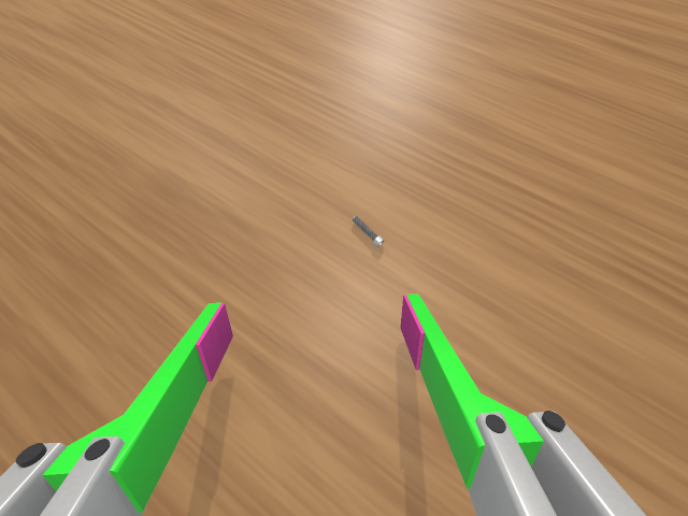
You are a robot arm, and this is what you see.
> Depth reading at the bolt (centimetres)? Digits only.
14.9
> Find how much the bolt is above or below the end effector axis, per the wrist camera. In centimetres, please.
up by 2.9
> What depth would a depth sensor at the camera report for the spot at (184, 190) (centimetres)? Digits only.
17.1
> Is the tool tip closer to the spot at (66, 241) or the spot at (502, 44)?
spot at (66, 241)
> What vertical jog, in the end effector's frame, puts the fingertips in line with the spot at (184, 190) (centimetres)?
up by 4.6
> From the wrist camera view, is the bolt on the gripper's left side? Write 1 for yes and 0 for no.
0
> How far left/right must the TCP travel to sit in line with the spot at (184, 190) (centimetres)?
left by 8.6
